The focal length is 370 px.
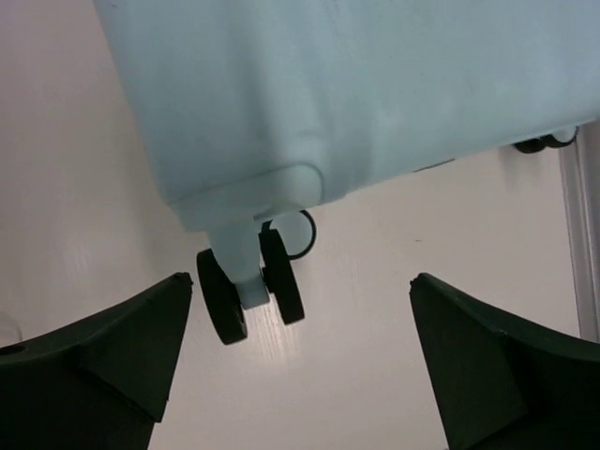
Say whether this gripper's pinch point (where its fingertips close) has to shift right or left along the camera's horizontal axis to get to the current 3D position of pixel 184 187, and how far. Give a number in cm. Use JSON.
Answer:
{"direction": "left", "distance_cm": 4.6}

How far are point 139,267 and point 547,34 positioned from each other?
1.244 ft

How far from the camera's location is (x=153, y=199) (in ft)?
1.244

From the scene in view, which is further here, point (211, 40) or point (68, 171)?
point (68, 171)

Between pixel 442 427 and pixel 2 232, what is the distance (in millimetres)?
538

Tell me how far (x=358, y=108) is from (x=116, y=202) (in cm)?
30.8

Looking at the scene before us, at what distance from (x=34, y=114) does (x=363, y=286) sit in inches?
15.06

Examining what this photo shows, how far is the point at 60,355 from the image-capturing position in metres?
0.071

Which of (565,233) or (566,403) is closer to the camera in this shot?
(566,403)

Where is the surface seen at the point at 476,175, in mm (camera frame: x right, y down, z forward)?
(209, -66, 451)

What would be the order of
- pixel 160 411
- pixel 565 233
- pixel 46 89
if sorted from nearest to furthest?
pixel 160 411 < pixel 46 89 < pixel 565 233

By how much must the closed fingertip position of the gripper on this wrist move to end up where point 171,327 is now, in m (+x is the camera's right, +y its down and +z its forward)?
(-0.044, 0.012, -0.021)

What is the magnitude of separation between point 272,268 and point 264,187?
0.053 metres

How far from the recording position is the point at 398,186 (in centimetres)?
43.2

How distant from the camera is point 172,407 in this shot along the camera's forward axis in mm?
395

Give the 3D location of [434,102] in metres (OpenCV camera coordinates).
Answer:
(0.057, -0.057, 0.165)

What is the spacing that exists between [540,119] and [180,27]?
179 mm

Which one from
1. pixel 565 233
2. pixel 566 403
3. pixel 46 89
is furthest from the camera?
pixel 565 233

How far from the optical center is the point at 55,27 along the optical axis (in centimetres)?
35.3

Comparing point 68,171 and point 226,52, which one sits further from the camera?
point 68,171

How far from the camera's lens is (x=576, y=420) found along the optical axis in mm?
62

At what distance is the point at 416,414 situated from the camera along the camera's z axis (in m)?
0.453

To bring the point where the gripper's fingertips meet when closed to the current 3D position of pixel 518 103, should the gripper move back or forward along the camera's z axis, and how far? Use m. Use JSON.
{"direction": "forward", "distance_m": 0.032}

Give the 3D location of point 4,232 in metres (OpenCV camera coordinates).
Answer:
(-0.294, 0.002, 0.355)

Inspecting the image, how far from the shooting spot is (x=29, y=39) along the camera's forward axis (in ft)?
1.147

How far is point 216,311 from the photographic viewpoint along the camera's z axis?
0.590ft

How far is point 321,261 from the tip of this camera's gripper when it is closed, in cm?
27.0
